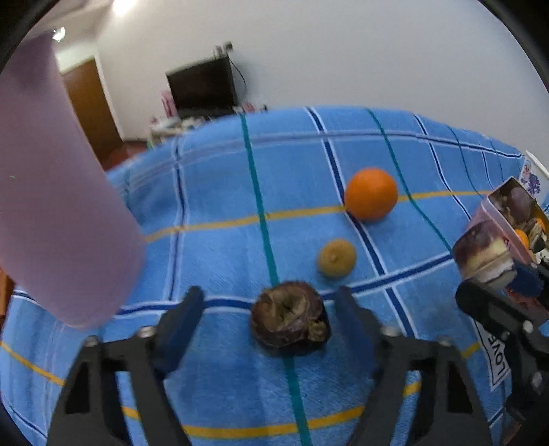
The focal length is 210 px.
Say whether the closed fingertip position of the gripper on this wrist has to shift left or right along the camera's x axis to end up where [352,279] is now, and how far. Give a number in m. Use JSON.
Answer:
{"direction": "right", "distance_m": 0.059}

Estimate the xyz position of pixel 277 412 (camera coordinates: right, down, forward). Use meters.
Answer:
(0.005, 0.095, 0.081)

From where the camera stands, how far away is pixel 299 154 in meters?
0.19

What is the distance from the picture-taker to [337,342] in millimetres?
107

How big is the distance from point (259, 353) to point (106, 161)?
4148 millimetres

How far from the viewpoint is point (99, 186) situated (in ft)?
0.41

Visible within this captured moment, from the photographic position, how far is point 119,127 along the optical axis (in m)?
2.92

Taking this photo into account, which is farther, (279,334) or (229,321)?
(229,321)

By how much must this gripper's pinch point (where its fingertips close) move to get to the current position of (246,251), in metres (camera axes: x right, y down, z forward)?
(-0.016, -0.021, 0.027)

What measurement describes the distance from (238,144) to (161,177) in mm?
88

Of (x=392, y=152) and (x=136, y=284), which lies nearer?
(x=136, y=284)

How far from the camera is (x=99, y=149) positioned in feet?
8.87

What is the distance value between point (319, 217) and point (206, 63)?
1.70 m

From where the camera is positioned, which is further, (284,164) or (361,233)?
(284,164)

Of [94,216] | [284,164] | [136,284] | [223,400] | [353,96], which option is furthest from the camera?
[353,96]

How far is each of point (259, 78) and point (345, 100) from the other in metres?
0.64

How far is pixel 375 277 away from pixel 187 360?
13.6cm

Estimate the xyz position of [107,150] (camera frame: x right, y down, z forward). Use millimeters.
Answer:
(-3033, -1577, 2857)

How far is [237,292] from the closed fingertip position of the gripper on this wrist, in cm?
2.1

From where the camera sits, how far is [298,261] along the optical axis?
0.489 ft

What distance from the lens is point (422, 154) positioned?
0.627 feet

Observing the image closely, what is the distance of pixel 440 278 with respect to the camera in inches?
4.78

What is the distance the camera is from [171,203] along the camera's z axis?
0.637 feet

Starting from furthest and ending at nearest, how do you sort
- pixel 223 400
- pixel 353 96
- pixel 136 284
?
1. pixel 353 96
2. pixel 136 284
3. pixel 223 400

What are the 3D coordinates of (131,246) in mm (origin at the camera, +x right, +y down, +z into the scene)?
(-121, 10, 158)

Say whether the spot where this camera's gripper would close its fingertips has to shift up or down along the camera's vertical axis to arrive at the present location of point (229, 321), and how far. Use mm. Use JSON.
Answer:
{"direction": "down", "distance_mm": 19}

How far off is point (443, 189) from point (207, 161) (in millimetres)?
271
